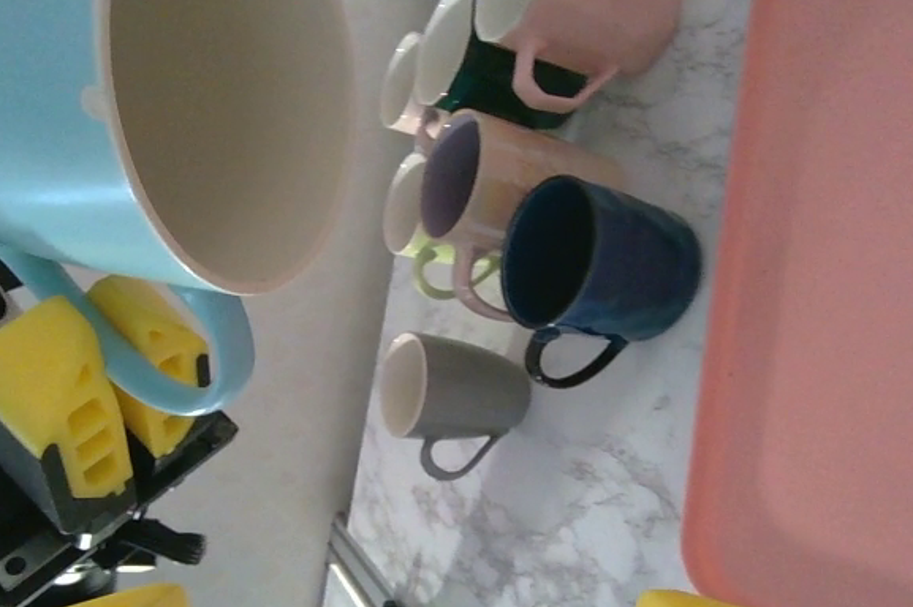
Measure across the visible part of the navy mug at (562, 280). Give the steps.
Physical size ≈ 10.8 cm
Endpoints: (503, 257), (671, 324)
Apparent size = √((671 - 503)² + (324 - 257)²) = 181 px
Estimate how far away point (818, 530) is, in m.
0.282
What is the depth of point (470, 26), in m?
0.421
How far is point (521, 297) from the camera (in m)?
0.393
